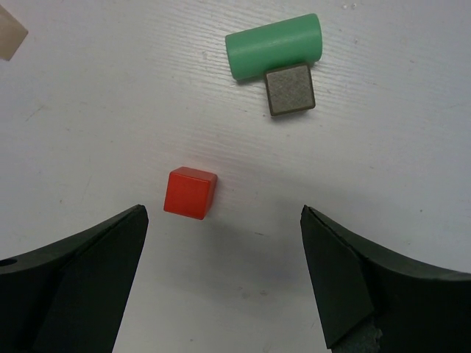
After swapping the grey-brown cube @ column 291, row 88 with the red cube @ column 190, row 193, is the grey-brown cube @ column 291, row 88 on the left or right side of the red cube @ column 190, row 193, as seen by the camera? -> Left
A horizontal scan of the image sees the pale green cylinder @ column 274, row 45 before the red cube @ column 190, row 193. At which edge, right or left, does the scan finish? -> Left
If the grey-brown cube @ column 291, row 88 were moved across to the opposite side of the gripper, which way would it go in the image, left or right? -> Left
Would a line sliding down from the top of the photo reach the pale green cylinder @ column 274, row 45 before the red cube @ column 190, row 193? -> Yes
